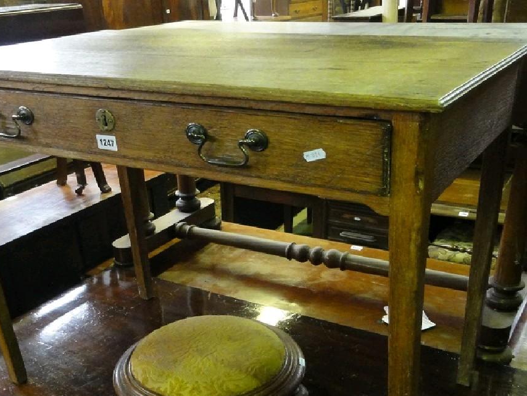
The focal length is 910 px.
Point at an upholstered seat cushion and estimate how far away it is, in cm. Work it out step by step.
Location: (207, 358)
Opposite edges: (130, 364), (284, 350)
Apparent span = sqrt((284 - 130)**2 + (364 - 350)**2) = 155 px
Actual span ~ 29.8 cm
Depth = focal length * actual span / apparent span = 910 * 29.8 / 155 = 175.0 cm
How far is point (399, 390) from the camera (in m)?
1.350
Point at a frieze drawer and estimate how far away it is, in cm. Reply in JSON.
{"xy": [169, 139], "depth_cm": 142.6}
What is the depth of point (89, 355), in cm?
194.6
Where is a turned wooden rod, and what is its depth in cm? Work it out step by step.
Location: (312, 256)
Opposite edges: (176, 228), (466, 283)
Apparent span = sqrt((466 - 176)**2 + (283 - 228)**2) = 295 px
Actual span ~ 67.4 cm
Depth = focal length * actual span / apparent span = 910 * 67.4 / 295 = 207.9 cm
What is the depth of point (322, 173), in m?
1.314
